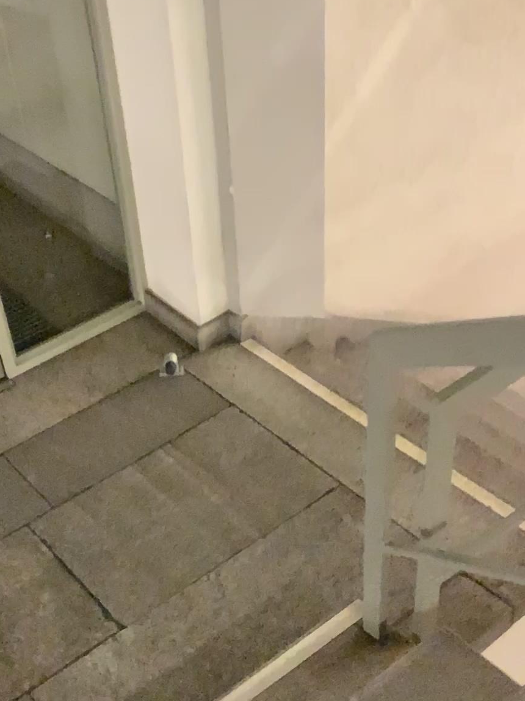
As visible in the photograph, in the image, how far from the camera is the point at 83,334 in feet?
12.6

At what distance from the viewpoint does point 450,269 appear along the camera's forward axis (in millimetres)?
4668

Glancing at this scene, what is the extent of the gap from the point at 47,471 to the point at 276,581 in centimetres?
92

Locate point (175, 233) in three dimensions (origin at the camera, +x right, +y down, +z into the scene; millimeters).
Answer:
(-326, -435, 3656)

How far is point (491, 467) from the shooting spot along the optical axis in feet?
10.9

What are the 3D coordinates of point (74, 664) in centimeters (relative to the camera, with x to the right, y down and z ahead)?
(-52, 87, 264)

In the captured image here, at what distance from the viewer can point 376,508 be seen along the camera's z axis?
2.35m

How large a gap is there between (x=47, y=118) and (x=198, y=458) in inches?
70.5

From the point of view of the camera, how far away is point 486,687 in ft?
6.96

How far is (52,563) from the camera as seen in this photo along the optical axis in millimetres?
2929

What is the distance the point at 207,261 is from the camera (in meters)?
3.60

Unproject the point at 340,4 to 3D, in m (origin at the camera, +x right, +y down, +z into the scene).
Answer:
(0.27, -1.20, 3.51)

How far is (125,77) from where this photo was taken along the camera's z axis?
331cm

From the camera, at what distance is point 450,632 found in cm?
244

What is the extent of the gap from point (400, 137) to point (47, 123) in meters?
1.50

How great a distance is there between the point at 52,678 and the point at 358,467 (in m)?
1.16

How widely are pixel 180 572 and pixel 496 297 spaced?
106 inches
